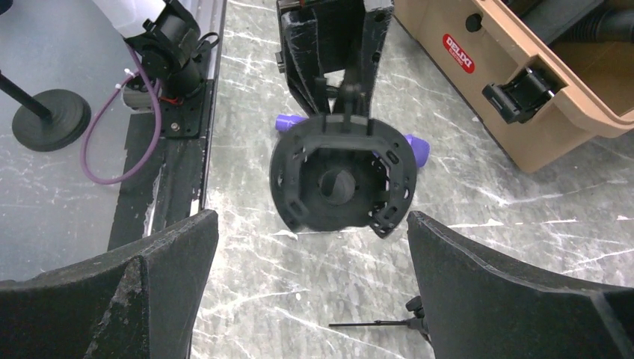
does the point at <81, 182> exceed 80 cm in distance from the camera
No.

Need depth of the point at <68, 62> from the camera. In centimetres, please.
57

Estimate how far from the lens the point at <595, 259> is. In centimetres, please.
45

